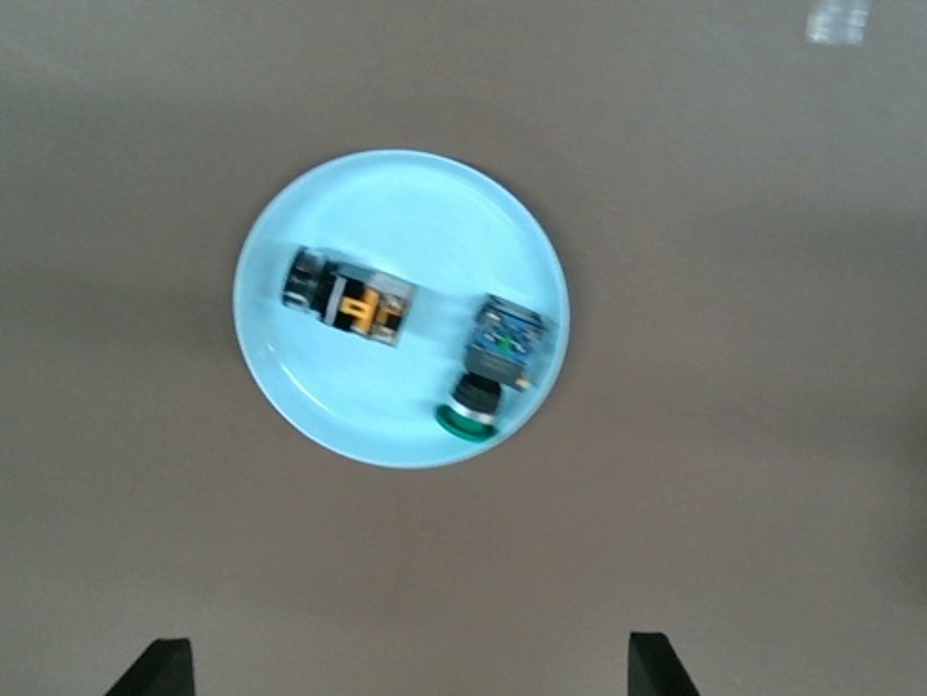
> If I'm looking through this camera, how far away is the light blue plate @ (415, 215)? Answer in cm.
40.3 cm.
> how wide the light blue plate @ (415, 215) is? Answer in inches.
7.3 in.
